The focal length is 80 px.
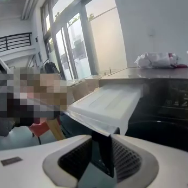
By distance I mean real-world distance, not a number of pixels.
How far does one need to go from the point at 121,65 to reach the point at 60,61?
2.25m

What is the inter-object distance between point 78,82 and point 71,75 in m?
1.95

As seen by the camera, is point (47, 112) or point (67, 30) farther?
point (67, 30)

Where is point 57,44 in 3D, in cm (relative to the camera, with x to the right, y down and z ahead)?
(-130.4, -174.3, 252.1)

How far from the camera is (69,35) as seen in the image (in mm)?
2026

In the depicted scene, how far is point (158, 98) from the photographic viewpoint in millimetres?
217

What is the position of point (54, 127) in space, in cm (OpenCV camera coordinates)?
(-46.4, 38.7, 87.1)

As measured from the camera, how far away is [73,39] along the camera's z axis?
196.0cm

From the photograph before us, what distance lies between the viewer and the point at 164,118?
21.3 cm

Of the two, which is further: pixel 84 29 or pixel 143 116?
pixel 84 29

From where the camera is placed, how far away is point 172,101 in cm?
19.0

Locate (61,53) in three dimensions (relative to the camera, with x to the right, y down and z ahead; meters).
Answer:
(-1.117, -1.349, 2.535)

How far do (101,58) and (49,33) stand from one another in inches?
107.56

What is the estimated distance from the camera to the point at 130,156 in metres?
0.06

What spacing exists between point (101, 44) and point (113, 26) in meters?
0.42

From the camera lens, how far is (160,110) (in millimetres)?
222

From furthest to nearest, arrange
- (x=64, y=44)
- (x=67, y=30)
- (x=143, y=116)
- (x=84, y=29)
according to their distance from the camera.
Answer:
(x=64, y=44) → (x=67, y=30) → (x=84, y=29) → (x=143, y=116)

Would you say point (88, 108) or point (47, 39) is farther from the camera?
point (47, 39)

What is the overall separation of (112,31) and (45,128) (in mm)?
1892

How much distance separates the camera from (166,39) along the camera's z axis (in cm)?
62.0

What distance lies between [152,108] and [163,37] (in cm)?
100.9

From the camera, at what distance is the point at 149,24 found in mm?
674

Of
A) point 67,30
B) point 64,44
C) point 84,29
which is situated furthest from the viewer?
point 64,44
